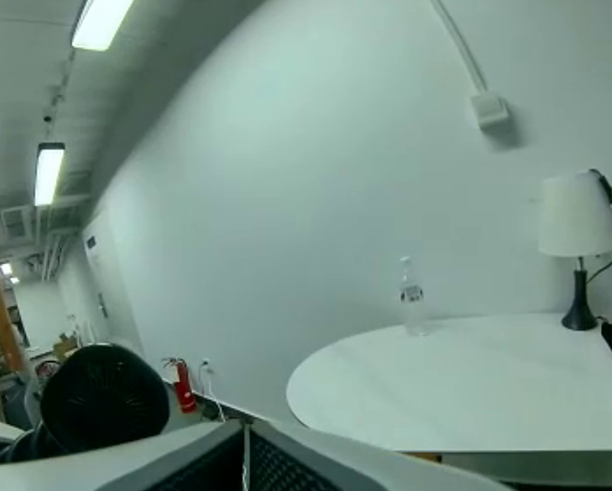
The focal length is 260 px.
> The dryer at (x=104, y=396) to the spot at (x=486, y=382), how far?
0.62m
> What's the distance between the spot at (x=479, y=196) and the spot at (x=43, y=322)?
5.87m
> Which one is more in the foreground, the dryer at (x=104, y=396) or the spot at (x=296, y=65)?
the dryer at (x=104, y=396)
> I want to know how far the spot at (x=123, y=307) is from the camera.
2.43m
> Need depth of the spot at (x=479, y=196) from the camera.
0.75m
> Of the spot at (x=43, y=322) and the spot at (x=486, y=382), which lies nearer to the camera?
the spot at (x=486, y=382)
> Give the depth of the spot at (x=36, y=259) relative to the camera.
3.16m
